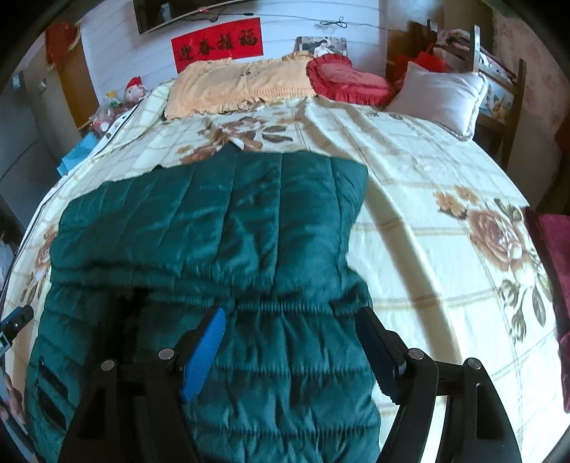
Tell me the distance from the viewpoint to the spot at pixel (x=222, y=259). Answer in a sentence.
The depth of the spot at pixel (x=222, y=259) is 0.152 m.
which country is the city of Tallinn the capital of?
Tallinn is the capital of Estonia.
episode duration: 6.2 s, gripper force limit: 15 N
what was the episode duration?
The episode duration was 6.2 s.
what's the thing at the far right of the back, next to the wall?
It's a wooden chair with some fabric items piled on it.
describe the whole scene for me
A dark green quilted garment is laid out and partly folded over on a bed with a cream floral cover. Pillows and cushions sit along the far side, with a red sign on the wall behind them. Black and blue gripper fingers show at the bottom edge.
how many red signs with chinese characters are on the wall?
There is one red sign on the wall.
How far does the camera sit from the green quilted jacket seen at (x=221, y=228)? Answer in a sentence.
The green quilted jacket seen at (x=221, y=228) sits 0.166 m from the camera.
